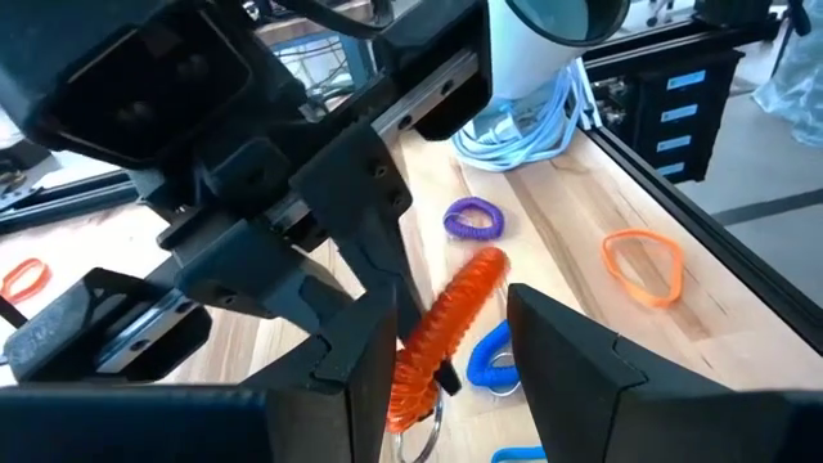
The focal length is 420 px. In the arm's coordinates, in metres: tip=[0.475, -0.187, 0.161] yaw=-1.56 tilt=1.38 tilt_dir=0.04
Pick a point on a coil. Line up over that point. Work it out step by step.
Coil: at (450, 328)
Going straight down, the gripper lands at: (455, 323)
Offset right in the picture ≈ -0.001 m
Offset up in the picture ≈ 0.000 m
Picture right, in the arm's axes = (cos(yaw), sin(yaw)) = (cos(-1.56), sin(-1.56)) = (0.011, -1.000)
Picture up, in the arm's axes = (-sin(yaw), cos(yaw)) = (1.000, 0.011)
Move = offset right · picture right + offset up · picture up = -0.001 · (0.011, -1.000) + 0.000 · (1.000, 0.011) = (0.000, 0.001) m
Target = tip + move = (0.475, -0.187) + (0.000, 0.001) = (0.475, -0.186) m
Length of the move = √(0.000² + 0.001²) = 0.001 m
Lined up before moving (within 0.02 m)? 0.001 < 0.02, so yes
